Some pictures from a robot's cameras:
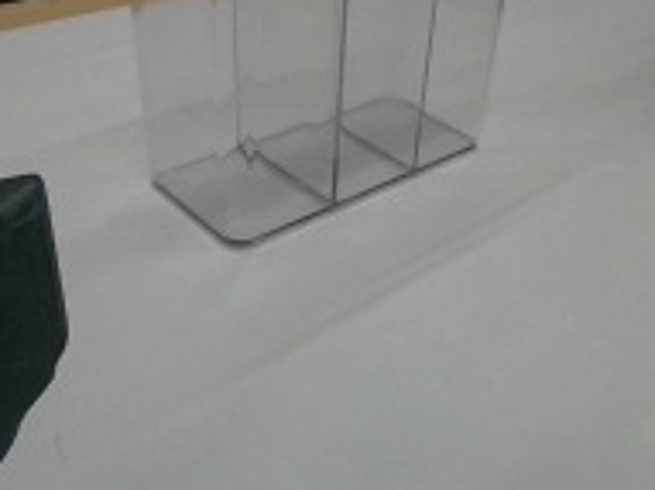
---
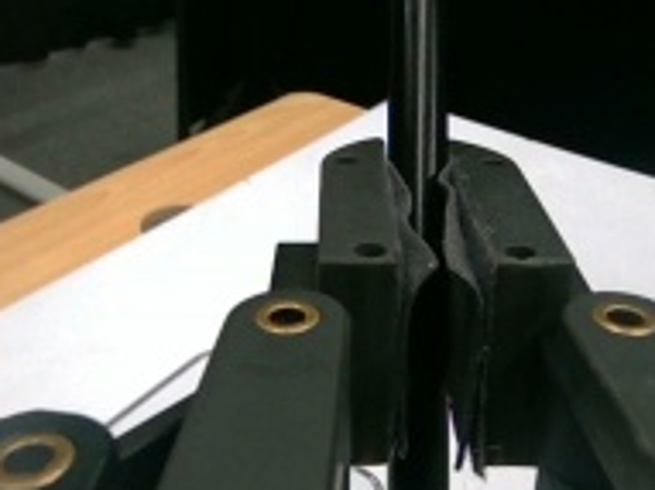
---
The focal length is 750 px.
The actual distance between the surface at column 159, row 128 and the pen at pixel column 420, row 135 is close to 221.2cm.
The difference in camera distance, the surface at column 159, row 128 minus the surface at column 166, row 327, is 186.0cm.
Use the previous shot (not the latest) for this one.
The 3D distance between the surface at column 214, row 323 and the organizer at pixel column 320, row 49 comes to 8.9cm.
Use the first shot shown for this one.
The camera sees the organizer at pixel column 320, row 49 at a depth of 22.8cm.
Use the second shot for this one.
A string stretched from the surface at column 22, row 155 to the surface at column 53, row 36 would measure 64.5cm.
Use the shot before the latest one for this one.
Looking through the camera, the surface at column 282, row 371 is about 20.5cm away.
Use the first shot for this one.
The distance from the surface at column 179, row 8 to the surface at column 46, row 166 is 10.2cm.
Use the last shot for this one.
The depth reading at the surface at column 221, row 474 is 5.6cm.
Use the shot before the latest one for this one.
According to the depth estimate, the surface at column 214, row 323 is 21.9cm from the camera.
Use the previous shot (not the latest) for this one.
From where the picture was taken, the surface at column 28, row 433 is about 18.5cm away.
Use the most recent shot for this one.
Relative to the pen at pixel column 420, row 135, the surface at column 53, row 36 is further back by 237.8cm.
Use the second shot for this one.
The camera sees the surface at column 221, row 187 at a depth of 53.7cm.
